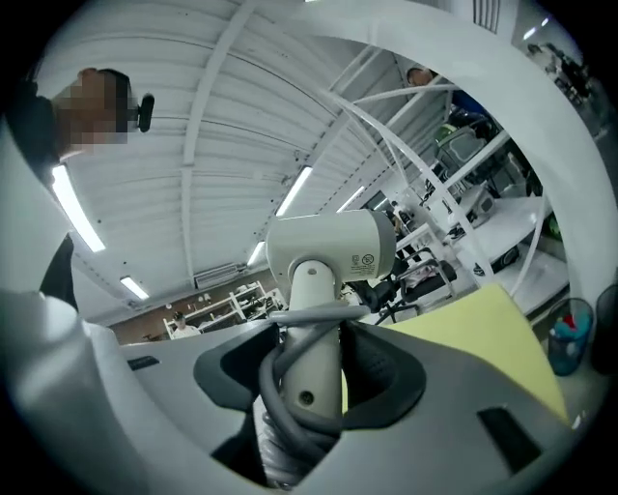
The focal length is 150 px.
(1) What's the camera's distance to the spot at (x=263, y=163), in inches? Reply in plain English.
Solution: The spot at (x=263, y=163) has a depth from the camera of 82.2 inches.
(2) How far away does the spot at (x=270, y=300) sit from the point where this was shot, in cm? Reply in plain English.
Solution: The camera is separated from the spot at (x=270, y=300) by 371.8 centimeters.
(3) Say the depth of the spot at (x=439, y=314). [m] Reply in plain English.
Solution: Looking through the camera, the spot at (x=439, y=314) is about 0.381 meters away.
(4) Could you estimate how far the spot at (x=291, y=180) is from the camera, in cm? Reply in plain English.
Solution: The spot at (x=291, y=180) sits 225.1 centimeters from the camera.
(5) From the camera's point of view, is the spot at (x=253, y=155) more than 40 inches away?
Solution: yes
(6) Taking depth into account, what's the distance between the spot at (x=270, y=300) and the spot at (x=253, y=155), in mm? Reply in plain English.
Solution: The distance from the spot at (x=270, y=300) to the spot at (x=253, y=155) is 3326 millimeters.
